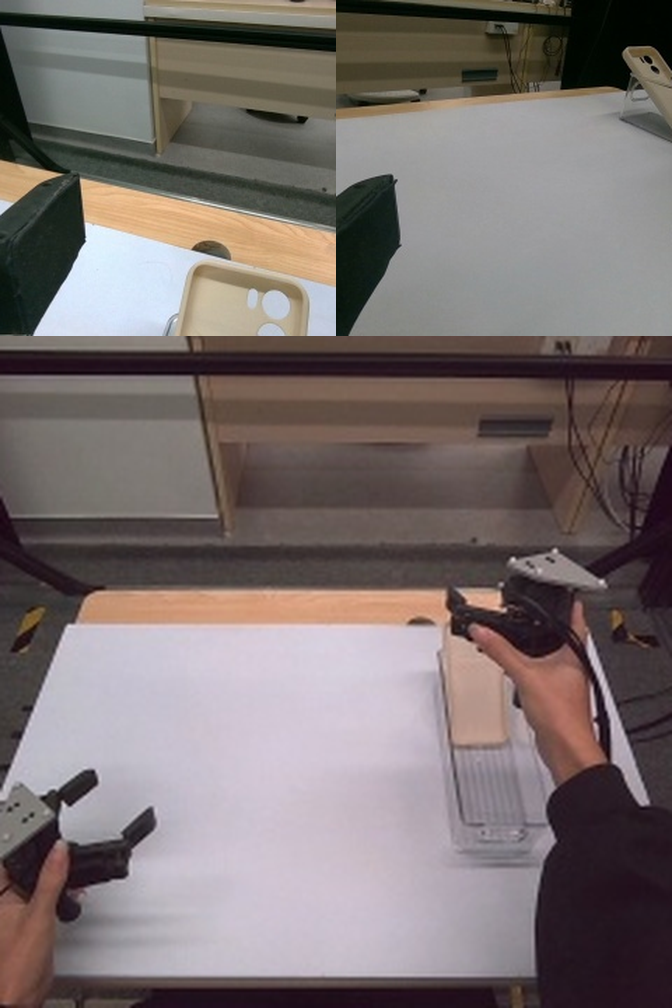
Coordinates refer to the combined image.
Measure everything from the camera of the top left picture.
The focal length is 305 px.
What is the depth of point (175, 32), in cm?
92.4
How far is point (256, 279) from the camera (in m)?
0.21
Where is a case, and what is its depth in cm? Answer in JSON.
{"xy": [241, 300], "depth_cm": 20.6}
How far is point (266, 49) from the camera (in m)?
1.17
